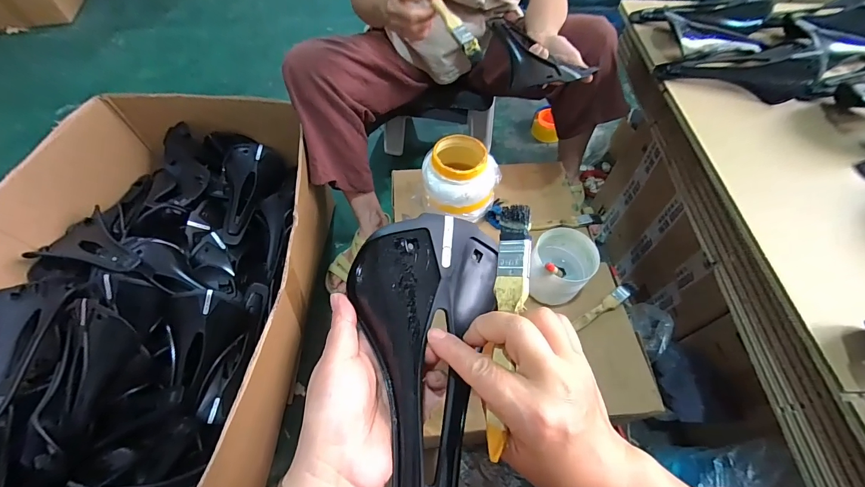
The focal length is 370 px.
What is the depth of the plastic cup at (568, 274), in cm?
58.9
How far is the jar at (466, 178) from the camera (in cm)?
65.4
